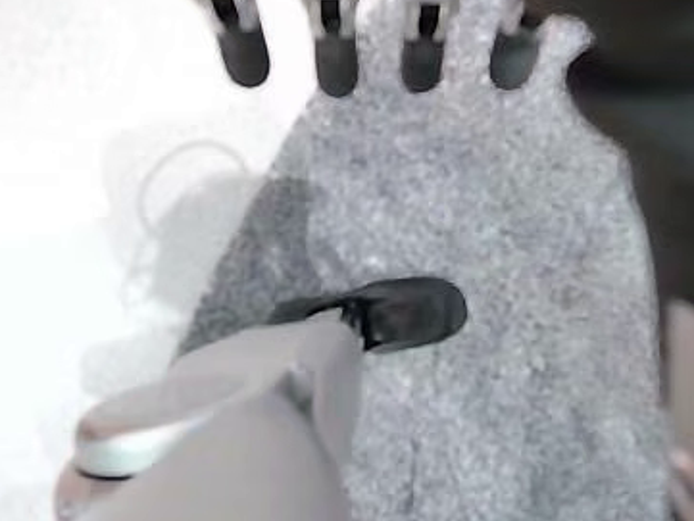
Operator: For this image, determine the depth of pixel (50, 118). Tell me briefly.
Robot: The distance between the lens and pixel (50, 118) is 60.4 centimetres.
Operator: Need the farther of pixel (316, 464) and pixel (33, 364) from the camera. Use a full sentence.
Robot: In terms of distance to the camera, between pixel (316, 464) and pixel (33, 364) the larger belongs to pixel (33, 364).
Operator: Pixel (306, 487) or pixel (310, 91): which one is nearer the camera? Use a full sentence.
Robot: Between pixel (306, 487) and pixel (310, 91), the one closer to the camera is pixel (306, 487).
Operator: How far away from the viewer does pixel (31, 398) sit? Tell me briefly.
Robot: The distance between the lens and pixel (31, 398) is 60.2 centimetres.
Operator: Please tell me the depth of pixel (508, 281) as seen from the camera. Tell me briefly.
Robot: The image puts pixel (508, 281) at a depth of 60.0 centimetres.
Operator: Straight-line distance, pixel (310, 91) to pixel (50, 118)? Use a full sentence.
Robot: Measured in 3D, the distance from pixel (310, 91) to pixel (50, 118) is 25.5 centimetres.
